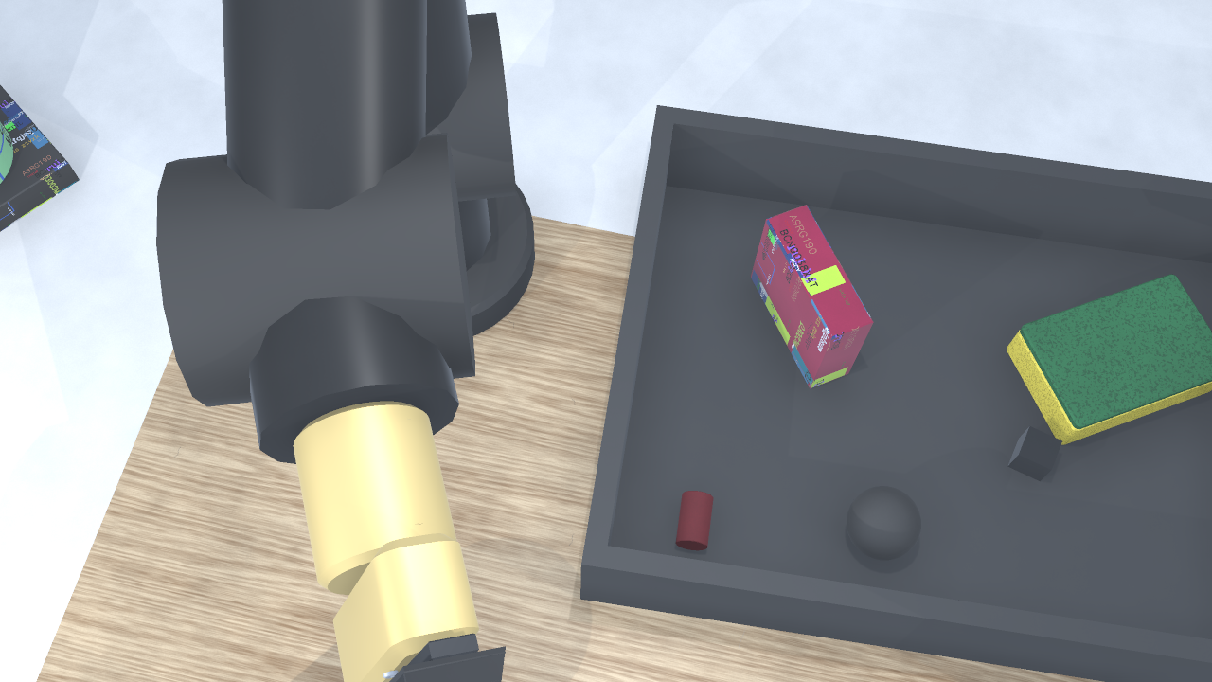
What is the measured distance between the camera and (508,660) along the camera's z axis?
2.343 ft

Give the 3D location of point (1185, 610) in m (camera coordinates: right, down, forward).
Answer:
(0.339, 0.158, 0.733)

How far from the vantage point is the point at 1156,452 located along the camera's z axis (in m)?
0.775

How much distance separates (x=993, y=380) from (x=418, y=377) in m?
0.460

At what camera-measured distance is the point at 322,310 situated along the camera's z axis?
1.502 ft

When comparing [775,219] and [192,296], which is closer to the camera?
[192,296]

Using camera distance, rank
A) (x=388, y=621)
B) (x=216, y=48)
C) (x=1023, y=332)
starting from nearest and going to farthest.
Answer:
1. (x=388, y=621)
2. (x=1023, y=332)
3. (x=216, y=48)

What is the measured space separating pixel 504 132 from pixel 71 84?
15.97 inches

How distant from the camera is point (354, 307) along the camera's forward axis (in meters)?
0.459

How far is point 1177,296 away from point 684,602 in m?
0.369

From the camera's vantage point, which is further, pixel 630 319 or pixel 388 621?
pixel 630 319

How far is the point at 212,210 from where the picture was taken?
46.1 centimetres

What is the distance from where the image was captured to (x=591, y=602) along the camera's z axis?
2.393 feet

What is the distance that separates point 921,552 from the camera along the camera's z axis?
0.744m

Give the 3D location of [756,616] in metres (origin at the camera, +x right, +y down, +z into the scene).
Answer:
(0.084, 0.155, 0.704)

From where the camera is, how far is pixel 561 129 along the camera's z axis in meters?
0.872

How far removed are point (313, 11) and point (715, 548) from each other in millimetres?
419
